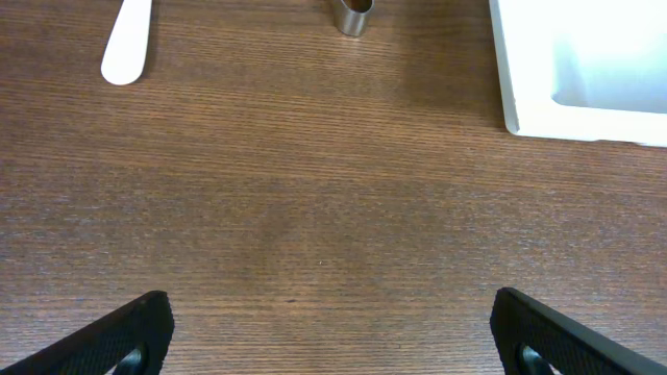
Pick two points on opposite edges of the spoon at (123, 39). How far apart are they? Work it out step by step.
True size: about 2.2 cm
Edge pixels: (109, 36), (146, 45)
Size in pixels = sqrt((146 - 109)^2 + (45 - 36)^2) = 38 px
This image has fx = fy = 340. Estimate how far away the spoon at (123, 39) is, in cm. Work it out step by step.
Depth = focal length * true size / size in pixels = 340 * 2.2 / 38 = 19.7 cm
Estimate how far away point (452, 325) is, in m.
0.169
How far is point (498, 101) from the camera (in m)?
0.209
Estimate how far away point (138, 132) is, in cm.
18.3
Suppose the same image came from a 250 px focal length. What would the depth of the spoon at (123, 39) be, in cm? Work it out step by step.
Depth = focal length * true size / size in pixels = 250 * 2.2 / 38 = 14.5 cm
